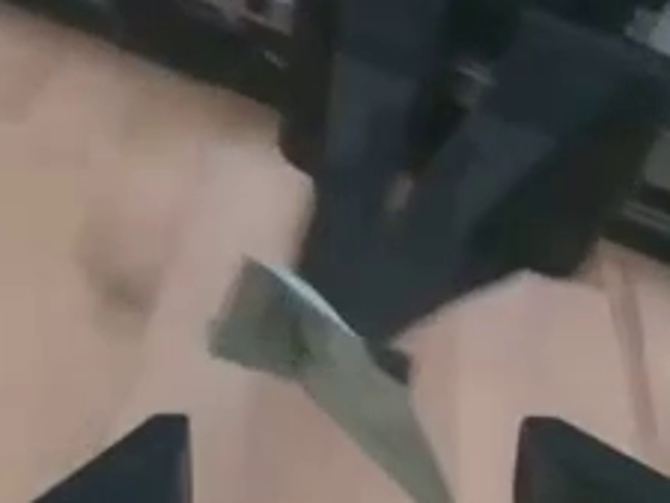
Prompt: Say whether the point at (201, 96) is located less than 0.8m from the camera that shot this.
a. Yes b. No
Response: a. Yes

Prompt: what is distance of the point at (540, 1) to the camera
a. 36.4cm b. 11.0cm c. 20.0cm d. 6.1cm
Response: c. 20.0cm

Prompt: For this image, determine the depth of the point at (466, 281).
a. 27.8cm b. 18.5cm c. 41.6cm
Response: b. 18.5cm

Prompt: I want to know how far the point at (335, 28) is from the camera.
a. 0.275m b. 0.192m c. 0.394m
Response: b. 0.192m

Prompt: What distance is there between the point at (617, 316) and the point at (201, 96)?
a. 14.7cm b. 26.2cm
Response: b. 26.2cm

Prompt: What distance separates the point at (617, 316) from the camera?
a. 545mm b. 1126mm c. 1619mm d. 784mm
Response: a. 545mm

